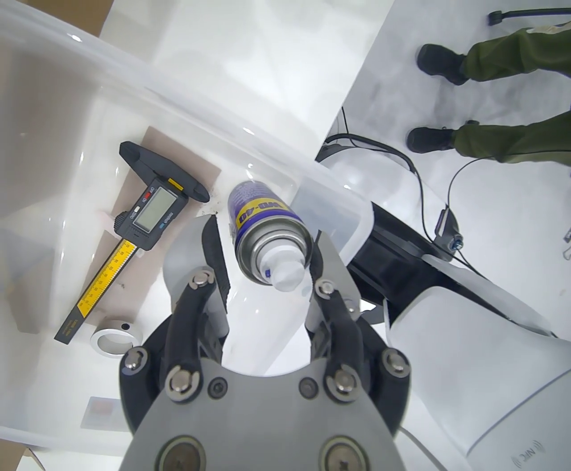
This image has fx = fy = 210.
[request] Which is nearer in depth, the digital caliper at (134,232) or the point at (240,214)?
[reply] Should be the point at (240,214).
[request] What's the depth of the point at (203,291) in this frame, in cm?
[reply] Roughly 9.0 centimeters from the viewpoint.
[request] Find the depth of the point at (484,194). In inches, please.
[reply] Maybe 44.1 inches.
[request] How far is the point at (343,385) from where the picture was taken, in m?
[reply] I'd estimate 0.059 meters.
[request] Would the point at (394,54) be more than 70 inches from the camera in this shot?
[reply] No.
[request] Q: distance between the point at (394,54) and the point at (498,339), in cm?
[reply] It comes to 102.1 centimeters.
